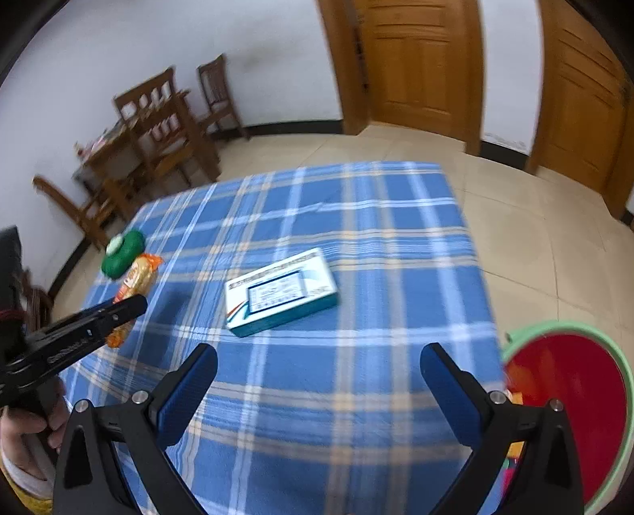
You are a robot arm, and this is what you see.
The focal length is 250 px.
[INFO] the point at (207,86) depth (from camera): 1769 millimetres
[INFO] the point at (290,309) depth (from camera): 180 millimetres
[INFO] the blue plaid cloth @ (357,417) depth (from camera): 133 millimetres
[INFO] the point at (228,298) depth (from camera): 196 millimetres
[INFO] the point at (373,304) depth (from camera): 185 millimetres
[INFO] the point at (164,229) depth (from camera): 339 millimetres
